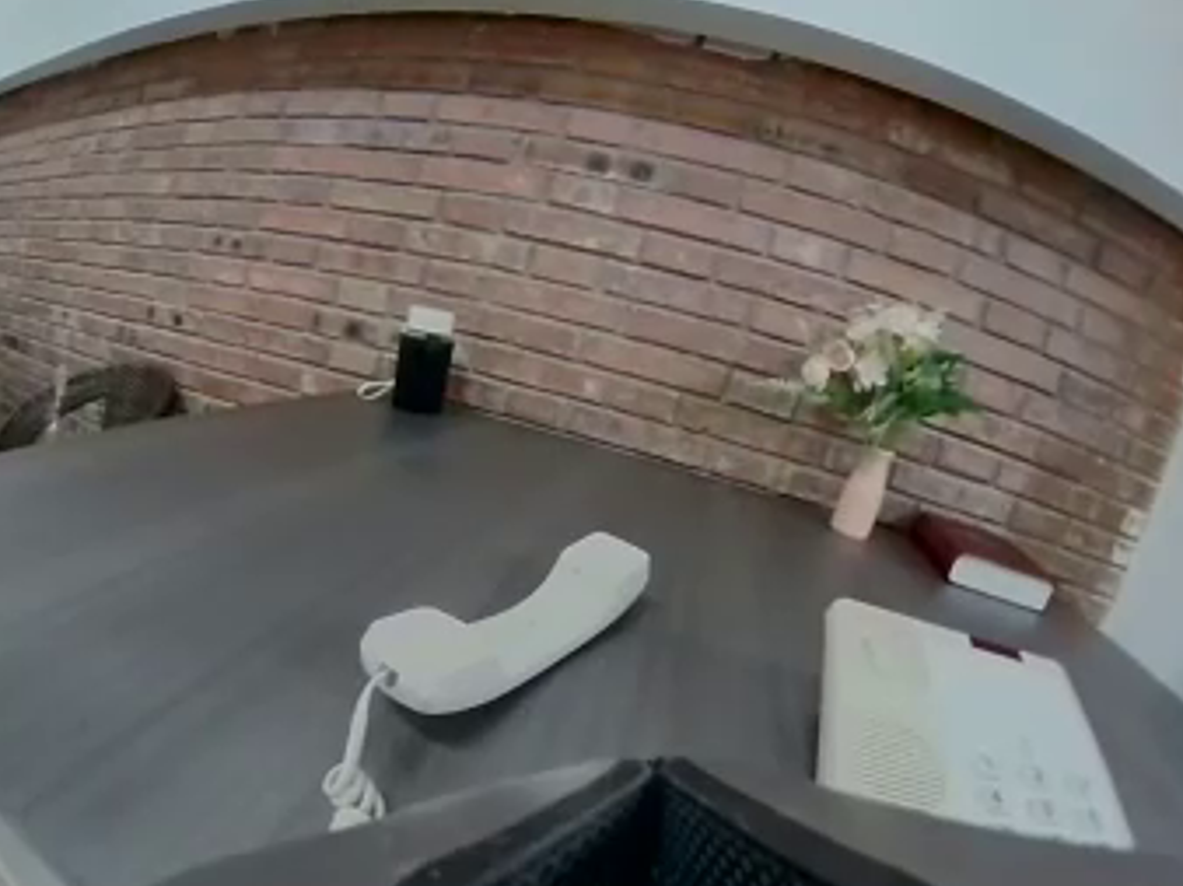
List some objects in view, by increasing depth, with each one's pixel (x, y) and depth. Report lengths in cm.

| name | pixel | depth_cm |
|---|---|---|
| white telephone handset | [425, 660] | 19.8 |
| white telephone base | [918, 716] | 22.7 |
| dark red book | [964, 555] | 62.1 |
| flower vase | [859, 502] | 71.7 |

